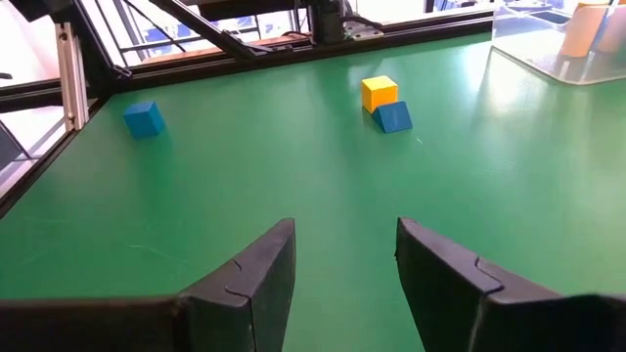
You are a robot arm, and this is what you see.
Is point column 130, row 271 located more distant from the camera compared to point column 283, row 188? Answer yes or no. No
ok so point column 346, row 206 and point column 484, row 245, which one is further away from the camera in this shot Given point column 346, row 206 and point column 484, row 245, the farther one from the lens is point column 346, row 206.
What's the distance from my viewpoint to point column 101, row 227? Relative to the camera, point column 101, row 227 sits at a depth of 251 millimeters.
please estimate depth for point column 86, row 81 Looking through the camera, point column 86, row 81 is about 459 millimeters away.
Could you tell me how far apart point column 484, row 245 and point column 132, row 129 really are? distance from point column 484, row 245 to point column 132, row 129 is roughly 368 millimeters
